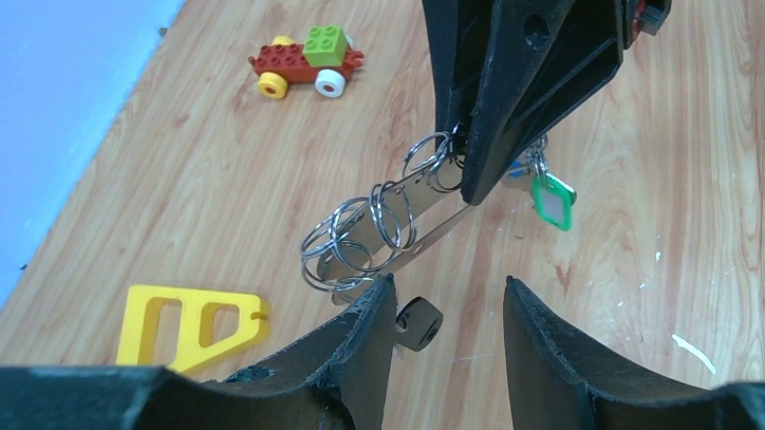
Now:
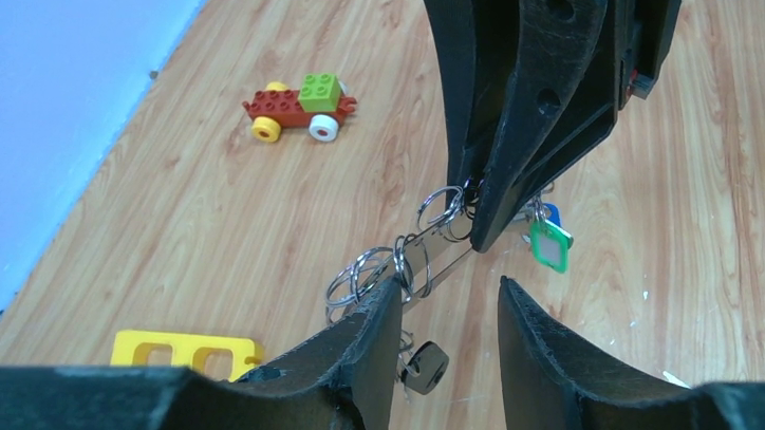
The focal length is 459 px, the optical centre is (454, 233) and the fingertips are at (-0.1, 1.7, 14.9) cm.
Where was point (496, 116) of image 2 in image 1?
[483, 52]
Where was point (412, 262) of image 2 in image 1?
[395, 211]
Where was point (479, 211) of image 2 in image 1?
[468, 159]
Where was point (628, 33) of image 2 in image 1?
out of view
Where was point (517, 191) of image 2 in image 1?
[511, 139]
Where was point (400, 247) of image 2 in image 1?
[377, 195]
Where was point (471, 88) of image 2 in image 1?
[455, 19]
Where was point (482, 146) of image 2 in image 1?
[471, 87]
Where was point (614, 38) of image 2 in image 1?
out of view
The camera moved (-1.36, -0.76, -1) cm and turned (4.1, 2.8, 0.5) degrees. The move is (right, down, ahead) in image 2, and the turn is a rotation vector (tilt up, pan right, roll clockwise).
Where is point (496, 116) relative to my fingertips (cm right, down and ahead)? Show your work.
In image 1: (483, 52)
Lens distortion: small
With the camera's turn undone = (483, 52) rotated by (-4.1, -2.8, -0.5) degrees = (459, 89)
Disparity in x = 459 - 496 = -37 px
Pixels from centre = 459 - 454 = 5 px
Depth = (focal length · move right - pixels from centre · move ahead) / disparity = (459 · (-1.36) - 5 · (-1)) / (-37) = (-624.24 - (-5)) / (-37) = -619.24 / (-37) = 16.7 cm
Right of the camera = (x - centre x) · depth / focal length = (496 - 454) · 16.7 / 459 = 1.5 cm
Down from the camera = (y - centre y) · depth / focal length = (116 - 233) · 16.7 / 459 = -4.3 cm
From the fingertips = (right, down, depth) - fingertips = (1.5, -4.3, 16.7) - (-0.1, 1.7, 14.9) = (1.6, -6.0, 1.8) cm
If I closed now, would that point be between the fingertips? no
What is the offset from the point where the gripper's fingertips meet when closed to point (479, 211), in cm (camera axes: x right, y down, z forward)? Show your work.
In image 1: (468, 159)
Lens distortion: small
With the camera's turn undone = (468, 159) rotated by (-4.1, -2.8, -0.5) degrees = (445, 192)
Disparity in x = 445 - 479 = -34 px
Pixels from centre = 445 - 454 = -9 px
Depth = (focal length · move right - pixels from centre · move ahead) / disparity = (459 · (-1.36) - (-9) · (-1)) / (-34) = (-624.24 - 9) / (-34) = -633.24 / (-34) = 18.6 cm
Right of the camera = (x - centre x) · depth / focal length = (479 - 454) · 18.6 / 459 = 1.0 cm
Down from the camera = (y - centre y) · depth / focal length = (211 - 233) · 18.6 / 459 = -0.9 cm
From the fingertips = (right, down, depth) - fingertips = (1.0, -0.9, 18.6) - (-0.1, 1.7, 14.9) = (1.1, -2.6, 3.7) cm
If I closed now, would that point be between the fingertips? no
